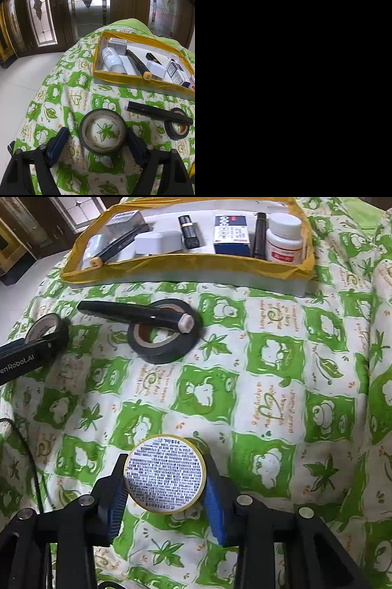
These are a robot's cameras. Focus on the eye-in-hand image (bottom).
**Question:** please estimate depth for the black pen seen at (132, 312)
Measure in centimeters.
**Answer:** 16.8

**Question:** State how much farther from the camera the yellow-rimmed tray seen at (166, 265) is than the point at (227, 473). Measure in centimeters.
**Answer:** 4.8

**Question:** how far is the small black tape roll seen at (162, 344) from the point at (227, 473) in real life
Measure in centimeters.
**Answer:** 10.5

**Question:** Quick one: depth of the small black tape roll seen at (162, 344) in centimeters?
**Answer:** 16.0

